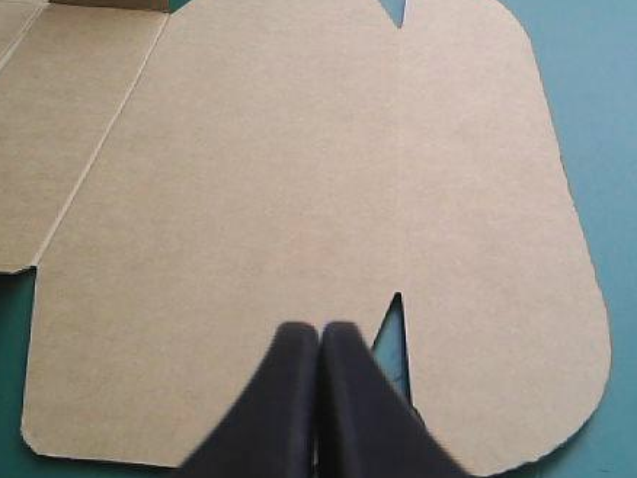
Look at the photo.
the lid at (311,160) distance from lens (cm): 42.3
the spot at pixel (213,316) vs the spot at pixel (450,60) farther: spot at pixel (450,60)
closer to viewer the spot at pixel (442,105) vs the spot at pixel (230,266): spot at pixel (230,266)
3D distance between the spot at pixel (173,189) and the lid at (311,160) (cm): 8.3
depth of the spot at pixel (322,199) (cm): 39.8
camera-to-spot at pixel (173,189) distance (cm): 39.6
